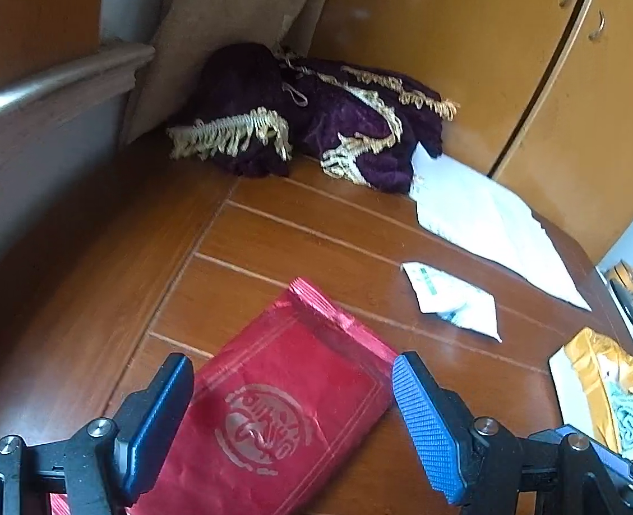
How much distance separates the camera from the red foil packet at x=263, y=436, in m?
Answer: About 0.119 metres.
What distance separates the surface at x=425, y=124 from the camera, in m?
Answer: About 0.467 metres.
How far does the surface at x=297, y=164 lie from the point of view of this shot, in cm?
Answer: About 33.4 centimetres.
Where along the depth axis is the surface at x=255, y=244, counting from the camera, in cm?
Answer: About 23.1 centimetres.
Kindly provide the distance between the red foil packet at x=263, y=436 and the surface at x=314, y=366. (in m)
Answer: About 0.043 metres.
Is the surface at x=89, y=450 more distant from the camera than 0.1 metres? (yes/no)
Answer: No.
